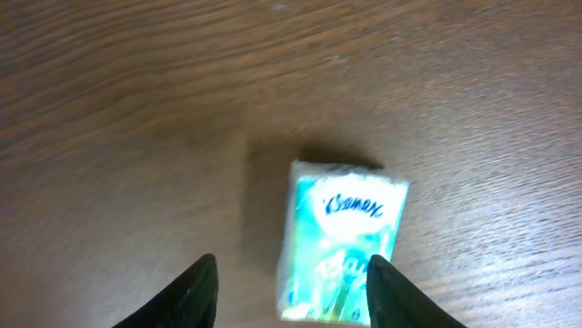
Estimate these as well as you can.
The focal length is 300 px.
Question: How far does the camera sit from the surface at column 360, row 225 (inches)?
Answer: 5 in.

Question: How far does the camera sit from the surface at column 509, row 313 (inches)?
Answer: 7 in.

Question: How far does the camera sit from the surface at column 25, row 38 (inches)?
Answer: 5 in.

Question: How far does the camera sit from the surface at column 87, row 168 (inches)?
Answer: 6 in.

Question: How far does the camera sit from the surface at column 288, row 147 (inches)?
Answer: 6 in.

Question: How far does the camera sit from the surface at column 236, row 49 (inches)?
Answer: 6 in.

